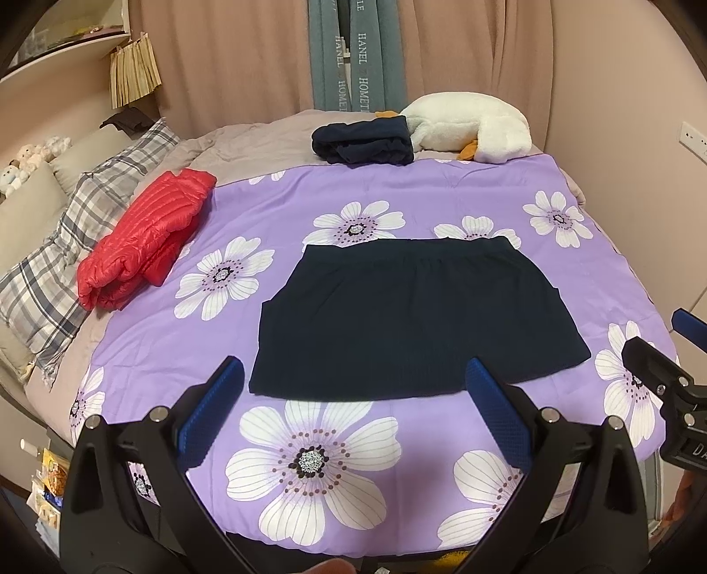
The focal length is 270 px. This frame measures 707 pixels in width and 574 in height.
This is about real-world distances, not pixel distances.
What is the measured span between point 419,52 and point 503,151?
0.79 meters

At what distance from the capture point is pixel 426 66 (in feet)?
3.39

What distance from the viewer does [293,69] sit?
1.05 metres

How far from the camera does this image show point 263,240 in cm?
66.6

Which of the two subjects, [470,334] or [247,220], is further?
[247,220]

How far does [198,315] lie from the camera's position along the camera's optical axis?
0.51m

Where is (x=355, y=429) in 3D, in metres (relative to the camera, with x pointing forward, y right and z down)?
(0.335, 0.002, 0.204)

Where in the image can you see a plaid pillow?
(75,247)

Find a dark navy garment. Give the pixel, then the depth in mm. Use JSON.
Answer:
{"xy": [411, 317], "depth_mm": 446}

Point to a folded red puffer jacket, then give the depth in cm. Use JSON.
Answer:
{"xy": [142, 243], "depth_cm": 54.7}

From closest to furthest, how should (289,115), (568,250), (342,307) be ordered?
(342,307) → (568,250) → (289,115)

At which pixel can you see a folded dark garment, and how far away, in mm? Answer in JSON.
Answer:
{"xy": [362, 140], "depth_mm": 728}

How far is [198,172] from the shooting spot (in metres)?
0.76

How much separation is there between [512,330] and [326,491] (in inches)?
14.99

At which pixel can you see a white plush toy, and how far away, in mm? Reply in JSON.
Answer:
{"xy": [472, 128], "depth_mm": 719}

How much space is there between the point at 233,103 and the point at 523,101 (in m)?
1.65

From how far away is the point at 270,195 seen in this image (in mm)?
770

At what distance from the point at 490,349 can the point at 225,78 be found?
166.6 centimetres

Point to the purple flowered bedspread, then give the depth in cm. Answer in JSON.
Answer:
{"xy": [308, 212], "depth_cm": 73.5}

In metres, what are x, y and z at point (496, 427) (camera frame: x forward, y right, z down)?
(0.080, 0.053, 0.055)

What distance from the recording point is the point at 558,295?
0.42 m

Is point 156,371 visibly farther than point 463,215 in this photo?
No

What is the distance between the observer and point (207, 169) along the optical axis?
3.096ft
